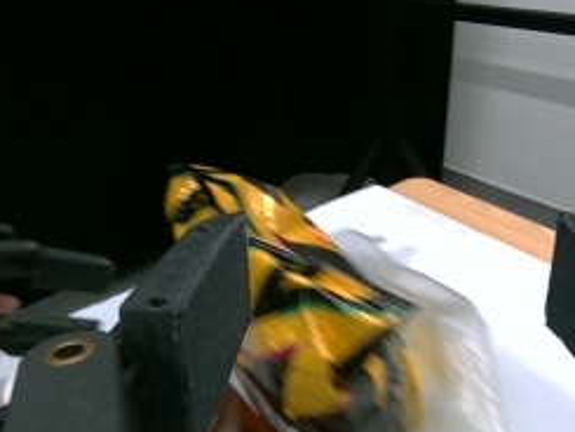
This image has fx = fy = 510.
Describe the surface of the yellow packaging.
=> Shiny and crinkled, with black patches
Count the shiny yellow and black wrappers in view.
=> There is one shiny yellow and black wrapper.
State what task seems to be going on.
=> A gripper seems to be handling packaging at a table.
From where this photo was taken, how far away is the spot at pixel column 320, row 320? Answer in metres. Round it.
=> 0.18 m
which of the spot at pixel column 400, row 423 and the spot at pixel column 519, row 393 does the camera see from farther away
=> the spot at pixel column 519, row 393
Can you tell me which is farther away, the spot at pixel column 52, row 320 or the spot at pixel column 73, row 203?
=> the spot at pixel column 73, row 203
